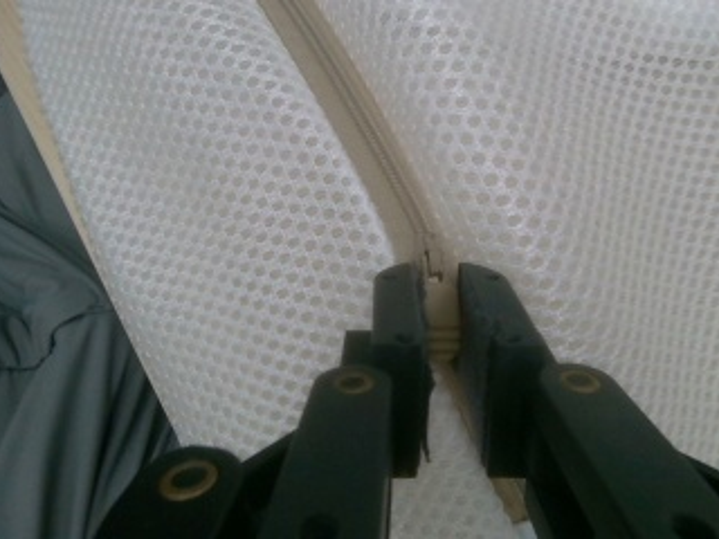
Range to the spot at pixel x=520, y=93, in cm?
12.2 cm
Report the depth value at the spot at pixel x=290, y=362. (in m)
0.104 m
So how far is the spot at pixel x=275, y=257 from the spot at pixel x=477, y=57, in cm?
6.9 cm
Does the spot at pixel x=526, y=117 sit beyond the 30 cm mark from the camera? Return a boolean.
false
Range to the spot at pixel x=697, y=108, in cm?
13.3 cm
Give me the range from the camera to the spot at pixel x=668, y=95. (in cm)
13.6 cm
